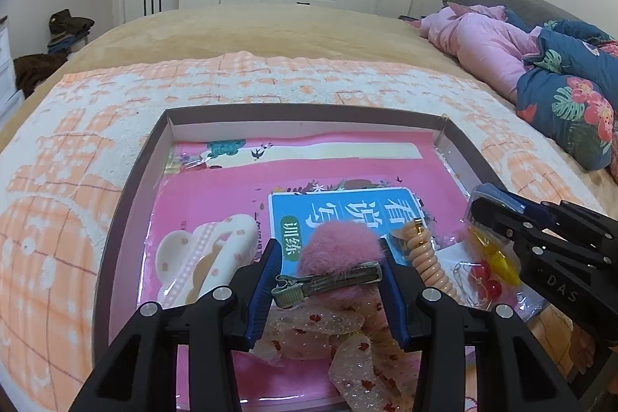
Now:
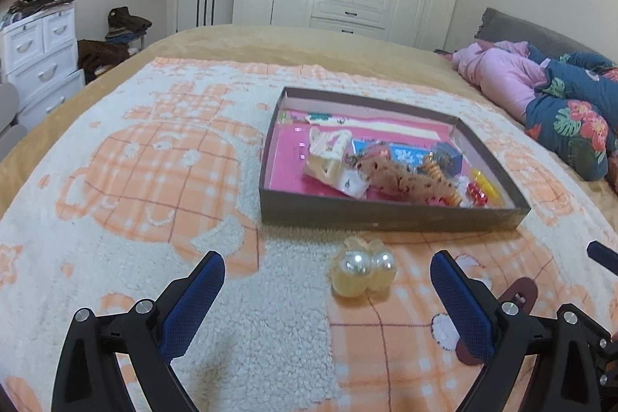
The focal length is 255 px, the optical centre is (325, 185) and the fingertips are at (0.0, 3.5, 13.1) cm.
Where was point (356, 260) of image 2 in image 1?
out of view
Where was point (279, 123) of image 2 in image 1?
[161, 176]
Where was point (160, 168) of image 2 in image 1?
[26, 290]
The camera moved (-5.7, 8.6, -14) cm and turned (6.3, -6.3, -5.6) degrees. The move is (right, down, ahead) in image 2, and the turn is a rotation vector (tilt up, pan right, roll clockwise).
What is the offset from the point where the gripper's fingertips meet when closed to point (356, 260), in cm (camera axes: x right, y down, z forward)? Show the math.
Match in image 1: out of view, so can't triangulate
Estimated depth ~ 15.8 cm
Right of the camera ~ 2.0 cm
Down from the camera ~ 4.8 cm
From the fingertips = (right, down, depth) - fingertips = (2.0, 4.8, 15.8) - (0.0, 3.5, 13.1) = (2.0, 1.3, 2.7) cm
Is that point where the fingertips would close? no
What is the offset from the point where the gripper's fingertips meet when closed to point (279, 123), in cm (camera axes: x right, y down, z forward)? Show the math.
Match in image 1: (161, 176)
Lens distortion: too large to triangulate
Estimated depth ~ 31.7 cm
Right of the camera ~ -6.0 cm
Down from the camera ~ -7.9 cm
From the fingertips = (right, down, depth) - fingertips = (-6.0, -7.9, 31.7) - (0.0, 3.5, 13.1) = (-6.0, -11.4, 18.6) cm
Is that point where the fingertips would close? no
